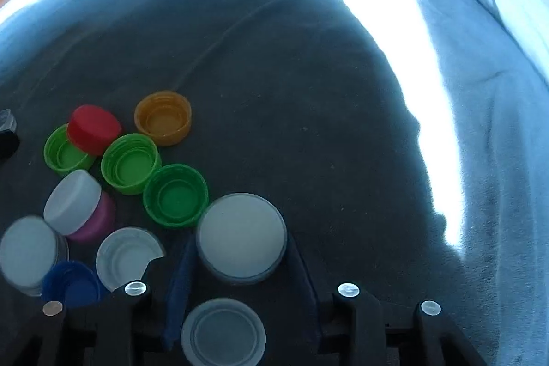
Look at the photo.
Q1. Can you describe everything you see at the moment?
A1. A cluster of plastic bottle caps and lids in green, red, orange, blue, pink and white sits on the left and around the middle of a dark surface. My dark gripper fingers reach in from the bottom, on either side of a large whitish round lid. The right side is mostly empty, with bluish fabric and a bright patch of light.

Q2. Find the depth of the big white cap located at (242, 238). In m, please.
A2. 0.11 meters

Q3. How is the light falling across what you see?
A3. Mostly dim, with a bright, overexposed strip at right.

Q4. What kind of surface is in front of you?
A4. It is a dark surface that looks like draped cloth, with bluish folds toward the right.

